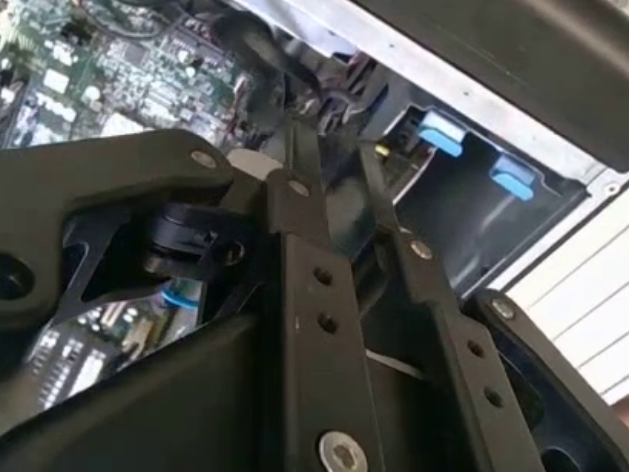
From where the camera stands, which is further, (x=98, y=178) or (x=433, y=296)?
(x=433, y=296)

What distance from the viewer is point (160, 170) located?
0.339ft

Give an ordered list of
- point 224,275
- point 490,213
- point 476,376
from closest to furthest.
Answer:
point 476,376 < point 224,275 < point 490,213

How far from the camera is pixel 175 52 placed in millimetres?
344

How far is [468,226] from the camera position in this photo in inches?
10.79

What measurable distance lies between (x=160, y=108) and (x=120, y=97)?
0.025m

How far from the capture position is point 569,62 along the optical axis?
176 millimetres

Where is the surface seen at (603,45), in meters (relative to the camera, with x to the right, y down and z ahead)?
(0.085, -0.056, 0.174)

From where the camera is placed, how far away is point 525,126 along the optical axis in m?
0.190

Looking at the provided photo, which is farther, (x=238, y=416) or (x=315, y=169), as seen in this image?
(x=315, y=169)

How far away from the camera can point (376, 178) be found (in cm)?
14.7

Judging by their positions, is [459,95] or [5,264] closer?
[5,264]

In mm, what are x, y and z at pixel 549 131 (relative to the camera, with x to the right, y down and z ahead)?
(74, -33, 190)

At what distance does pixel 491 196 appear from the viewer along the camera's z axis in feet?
0.882

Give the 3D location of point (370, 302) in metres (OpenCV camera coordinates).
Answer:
(0.011, 0.013, 0.120)

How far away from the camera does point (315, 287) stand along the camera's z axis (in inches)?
3.61

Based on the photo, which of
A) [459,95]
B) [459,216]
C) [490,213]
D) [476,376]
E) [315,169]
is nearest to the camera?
[476,376]

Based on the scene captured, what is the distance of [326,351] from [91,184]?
0.141ft

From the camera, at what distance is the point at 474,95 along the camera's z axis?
0.185 m

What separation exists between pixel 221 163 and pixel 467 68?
99mm

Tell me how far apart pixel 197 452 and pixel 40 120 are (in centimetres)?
36.8

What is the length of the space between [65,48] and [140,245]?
293mm

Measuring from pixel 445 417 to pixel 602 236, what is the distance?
372 millimetres
